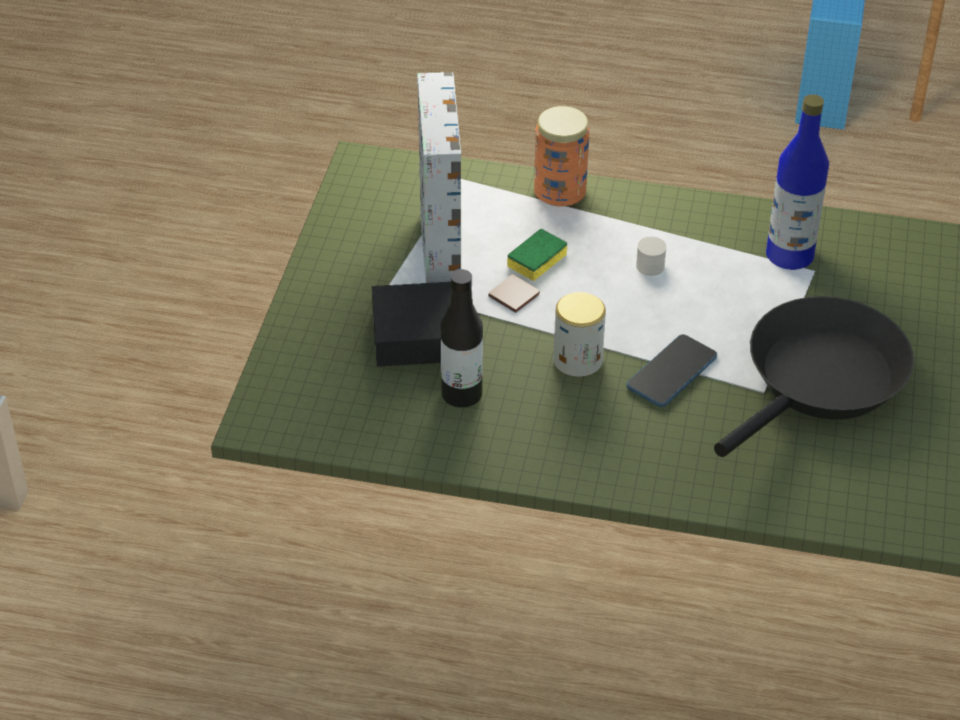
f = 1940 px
please estimate depth for the cylinder at <651, 256>

9.9 ft

please estimate depth for the box at <409, 322>

9.5 ft

please estimate depth for the pan at <824, 362>

9.5 ft

please estimate depth for the jar at <561, 156>

10.1 ft

